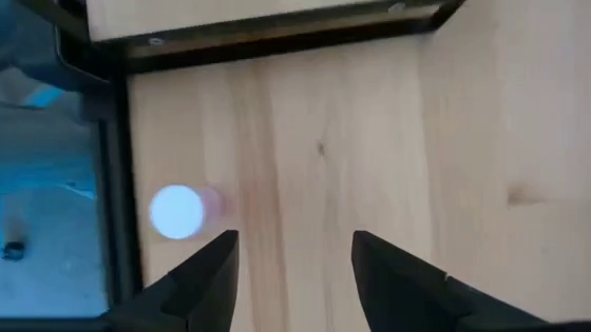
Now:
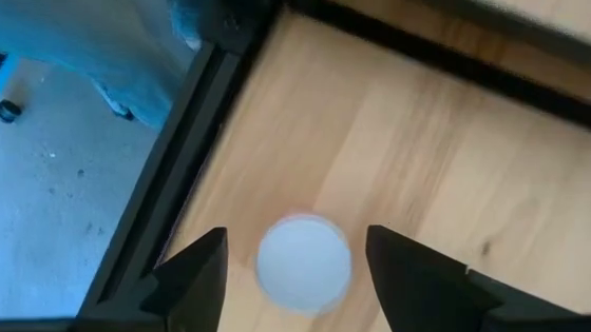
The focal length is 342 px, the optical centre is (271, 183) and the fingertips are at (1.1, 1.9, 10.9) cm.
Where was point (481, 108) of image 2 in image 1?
[270, 67]
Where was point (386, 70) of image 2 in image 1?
[203, 78]
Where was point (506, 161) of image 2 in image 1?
[302, 91]
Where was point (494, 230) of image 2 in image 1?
[319, 133]
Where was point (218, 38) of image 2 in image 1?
[98, 115]
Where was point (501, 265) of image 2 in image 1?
[336, 152]
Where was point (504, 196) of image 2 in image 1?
[315, 109]
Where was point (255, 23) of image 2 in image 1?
[113, 94]
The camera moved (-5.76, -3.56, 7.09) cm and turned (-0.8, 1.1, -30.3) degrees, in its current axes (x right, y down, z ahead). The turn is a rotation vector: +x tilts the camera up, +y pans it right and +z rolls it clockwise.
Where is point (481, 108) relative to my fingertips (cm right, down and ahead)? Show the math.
In image 1: (270, 67)
Lens distortion: small
Corrected for the turn = (270, 67) rotated by (0.8, -1.1, 30.3) degrees = (324, 76)
Shift in x = 324 - 481 = -157 px
Pixels from centre = 324 - 271 = 53 px
Depth = (focal length · move right - pixels from centre · move ahead) / shift = (342 · (-5.76) - 53 · 7.09) / (-157) = (-1969.92 - 375.77) / (-157) = -2345.69 / (-157) = 14.9 cm
Right of the camera = (x - centre x) · depth / focal length = (481 - 271) · 14.9 / 342 = 9.1 cm
Down from the camera = (y - centre y) · depth / focal length = (108 - 183) · 14.9 / 342 = -3.3 cm
From the fingertips = (right, down, depth) - fingertips = (9.1, -3.3, 14.9) - (1.1, 1.9, 10.9) = (8.0, -5.2, 4.0) cm
If I closed now, would that point be between the fingertips? no
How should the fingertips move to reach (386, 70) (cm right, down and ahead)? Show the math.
In image 1: (203, 78)
Lens distortion: small
Corrected for the turn = (203, 78) rotated by (0.8, -1.1, 30.3) degrees = (260, 51)
Shift in x = 260 - 386 = -126 px
Pixels from centre = 260 - 271 = -11 px
Depth = (focal length · move right - pixels from centre · move ahead) / shift = (342 · (-5.76) - (-11) · 7.09) / (-126) = (-1969.92 - (-77.99)) / (-126) = -1891.93 / (-126) = 15.0 cm
Right of the camera = (x - centre x) · depth / focal length = (386 - 271) · 15.0 / 342 = 5.0 cm
Down from the camera = (y - centre y) · depth / focal length = (70 - 183) · 15.0 / 342 = -5.0 cm
From the fingertips = (right, down, depth) - fingertips = (5.0, -5.0, 15.0) - (1.1, 1.9, 10.9) = (3.9, -6.9, 4.1) cm
If I closed now, would that point be between the fingertips? no
